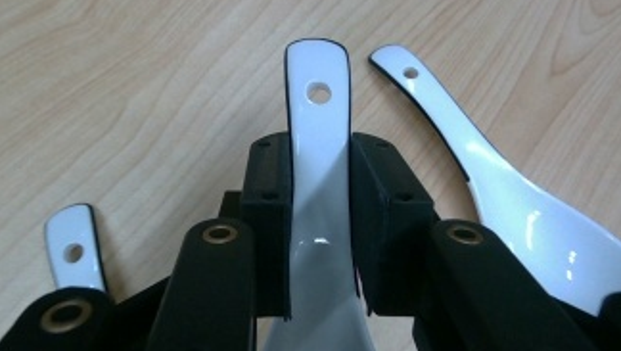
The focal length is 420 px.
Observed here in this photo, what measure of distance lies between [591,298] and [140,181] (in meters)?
0.165

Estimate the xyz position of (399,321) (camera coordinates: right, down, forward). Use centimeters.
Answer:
(3.1, 5.1, 15.0)

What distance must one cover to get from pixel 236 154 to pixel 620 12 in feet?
0.648

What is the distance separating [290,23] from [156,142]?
0.264ft

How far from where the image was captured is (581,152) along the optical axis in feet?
0.594

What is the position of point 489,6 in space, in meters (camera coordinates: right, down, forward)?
(0.085, -0.081, 0.201)

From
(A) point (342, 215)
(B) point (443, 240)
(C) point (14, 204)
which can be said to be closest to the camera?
(B) point (443, 240)

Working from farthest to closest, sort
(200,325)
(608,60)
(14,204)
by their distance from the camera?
(608,60), (14,204), (200,325)

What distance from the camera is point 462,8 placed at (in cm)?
19.9

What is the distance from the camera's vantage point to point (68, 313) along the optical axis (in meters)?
0.059

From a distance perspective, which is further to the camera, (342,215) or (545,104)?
(545,104)

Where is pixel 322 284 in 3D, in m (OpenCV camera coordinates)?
(0.003, 0.024, 0.094)

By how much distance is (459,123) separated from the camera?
0.547ft

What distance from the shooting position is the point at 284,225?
7.8 centimetres

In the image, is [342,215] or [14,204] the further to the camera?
[14,204]

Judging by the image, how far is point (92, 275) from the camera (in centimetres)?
13.3

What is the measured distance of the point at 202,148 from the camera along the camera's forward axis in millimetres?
163

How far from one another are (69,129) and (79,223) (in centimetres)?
4.2

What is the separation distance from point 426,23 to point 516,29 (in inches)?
1.69

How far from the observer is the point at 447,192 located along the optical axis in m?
0.169

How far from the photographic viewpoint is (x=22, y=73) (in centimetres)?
16.4

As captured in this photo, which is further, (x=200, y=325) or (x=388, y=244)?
(x=388, y=244)

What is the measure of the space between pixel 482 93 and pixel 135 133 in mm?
148
